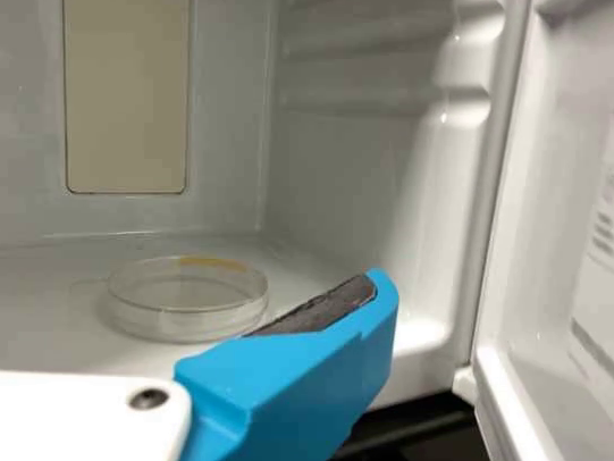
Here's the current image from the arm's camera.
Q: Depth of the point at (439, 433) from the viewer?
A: Roughly 11 inches.
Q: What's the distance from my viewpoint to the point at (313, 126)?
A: About 16 inches from the camera.
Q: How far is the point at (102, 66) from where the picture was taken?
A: That's 15 inches.
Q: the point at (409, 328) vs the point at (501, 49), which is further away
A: I think the point at (409, 328).
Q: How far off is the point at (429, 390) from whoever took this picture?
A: It's about 11 inches away.
